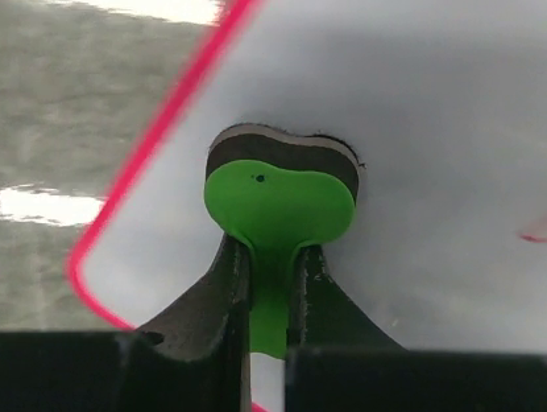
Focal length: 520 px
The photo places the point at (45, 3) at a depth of 20.7 centimeters.
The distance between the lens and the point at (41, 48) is 21.1 centimeters.
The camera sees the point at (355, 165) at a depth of 13.2 centimeters.
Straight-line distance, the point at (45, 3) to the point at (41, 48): 1.8 centimeters.
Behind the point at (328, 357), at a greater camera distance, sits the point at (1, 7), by 17.0 centimeters.
